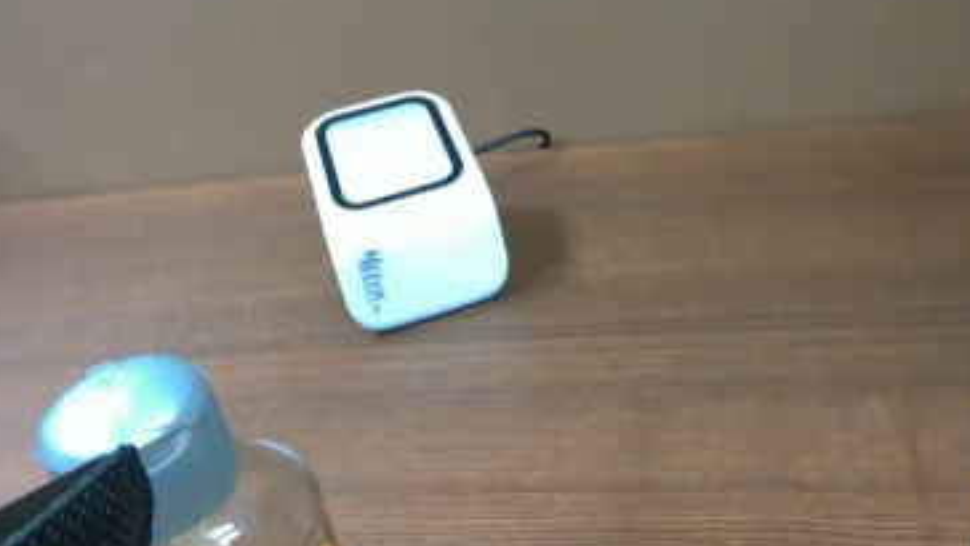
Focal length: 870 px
Input: What distance separates the silver cap at <139, 400> from the camera? Answer in a sentence.
Output: I'd say 16.0cm.
Input: Do you know how far the fingertips are from the white scanner? Answer in a sentence.
Output: It's 36.8cm.
Input: Is the silver cap at <139, 400> positioned to the left or right of the gripper in this frame? Tell me briefly.
Output: Going by the photo, left.
